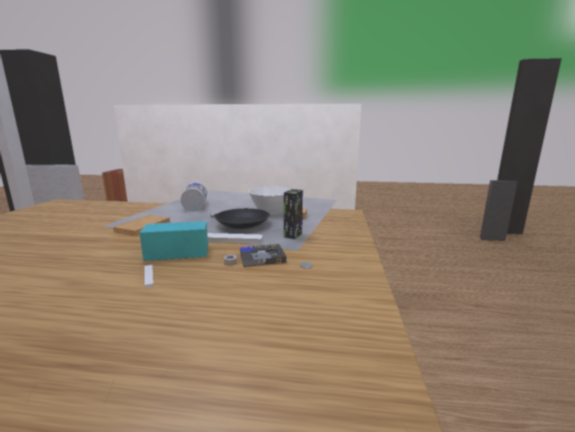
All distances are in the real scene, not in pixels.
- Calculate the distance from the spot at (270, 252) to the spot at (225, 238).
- 11.1 cm
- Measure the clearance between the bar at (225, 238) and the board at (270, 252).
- 3.5 cm
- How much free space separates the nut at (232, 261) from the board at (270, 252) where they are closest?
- 0.9 cm
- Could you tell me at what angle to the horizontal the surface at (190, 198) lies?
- 90 degrees
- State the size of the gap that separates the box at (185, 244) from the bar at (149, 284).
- 3.0 cm
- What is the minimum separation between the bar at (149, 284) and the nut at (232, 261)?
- 10.5 cm
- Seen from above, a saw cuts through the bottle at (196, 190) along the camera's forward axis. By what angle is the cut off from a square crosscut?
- 80 degrees
